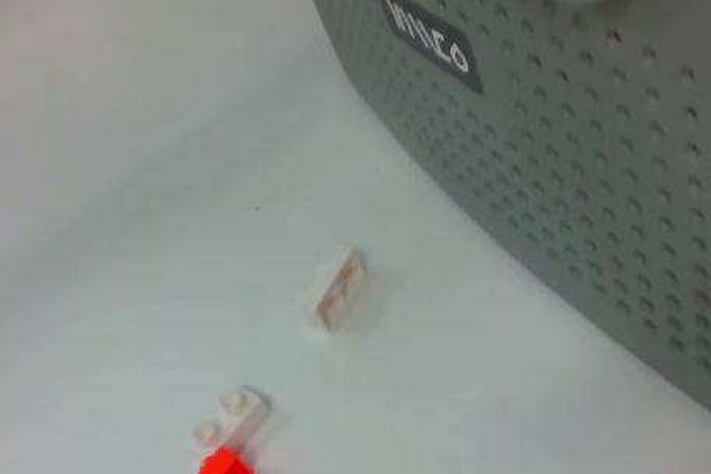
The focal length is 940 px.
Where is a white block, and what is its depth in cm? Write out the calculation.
Pixel: (340, 281)
Endpoints: (316, 324), (356, 250)
Apparent size = sqrt((356 - 316)^2 + (324 - 250)^2) = 84 px
Actual size ≈ 3.5 cm
Depth = focal length * actual size / apparent size = 940 * 3.5 / 84 = 39.2 cm
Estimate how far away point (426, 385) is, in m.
0.34
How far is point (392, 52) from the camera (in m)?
0.33
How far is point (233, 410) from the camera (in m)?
0.36
